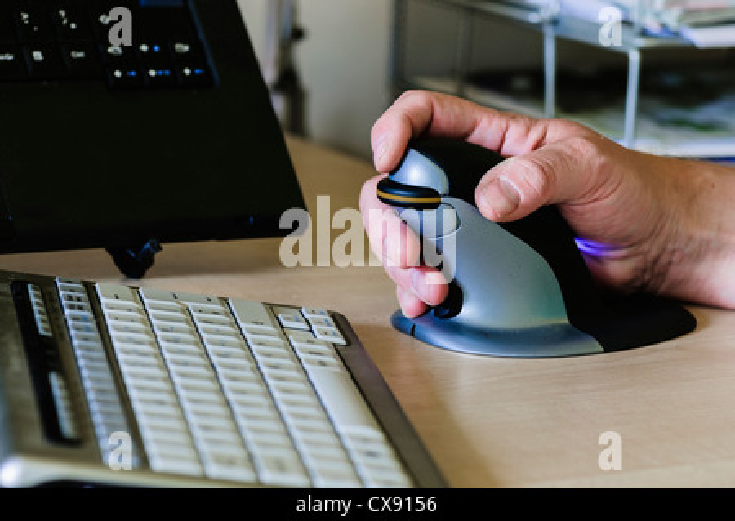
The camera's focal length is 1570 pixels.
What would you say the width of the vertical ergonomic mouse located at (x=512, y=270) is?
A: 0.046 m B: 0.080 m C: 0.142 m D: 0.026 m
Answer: B
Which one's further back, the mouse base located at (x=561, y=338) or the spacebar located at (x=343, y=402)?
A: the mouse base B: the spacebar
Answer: A
